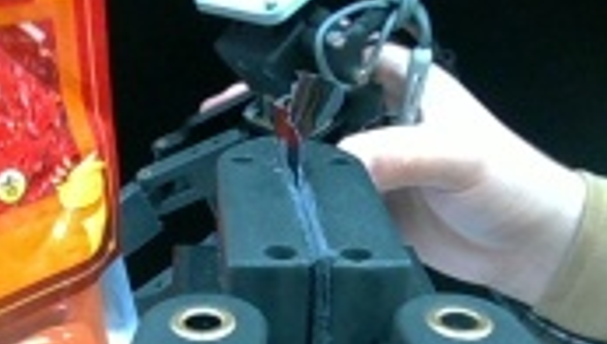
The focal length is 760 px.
Input: What distance is the surface at [92, 145] from the camera at, in cm?
Output: about 20.7 centimeters
Input: how far the surface at [92, 145] from the surface at [436, 166]
I need it in cm.
Output: about 15.4 centimeters
Input: Can you tell how far the surface at [145, 233] is from the camera, in cm?
Output: about 32.6 centimeters
Input: For this image, determine the depth of the surface at [363, 331]. I need it in cm.
Output: about 8.8 centimeters
